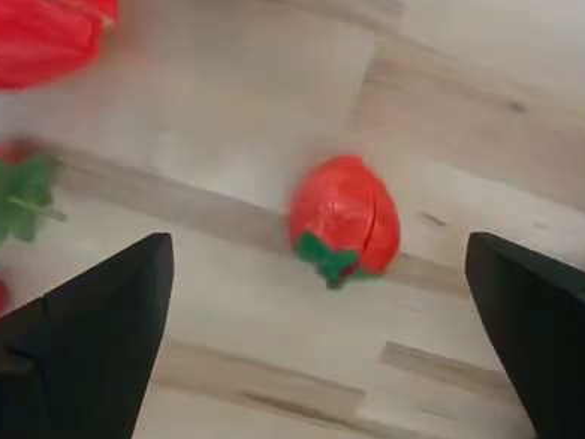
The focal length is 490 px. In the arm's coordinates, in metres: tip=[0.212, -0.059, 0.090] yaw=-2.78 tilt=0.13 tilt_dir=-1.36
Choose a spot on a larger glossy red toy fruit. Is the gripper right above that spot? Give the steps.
Larger glossy red toy fruit: at (12, 0)
Where the gripper would land: (310, 166)
Gap right in the image ≈ -0.091 m
Gap up in the image ≈ 0.059 m
Image right, in the arm's axes = (cos(yaw), sin(yaw)) = (cos(-2.78), sin(-2.78)) = (-0.935, -0.354)
Image up, in the arm's axes = (-sin(yaw), cos(yaw)) = (0.354, -0.935)
Move = gap right * image right + gap up * image up = -0.091 * (-0.935, -0.354) + 0.059 * (0.354, -0.935) = (0.106, -0.023) m
Goal = tip + move = (0.212, -0.059) + (0.106, -0.023) = (0.318, -0.082) m
Distance to move = sqrt(0.106^2 + (-0.023)^2) = 0.108 m
Lined up (within 0.02 m)? 0.108 >= 0.02, so no
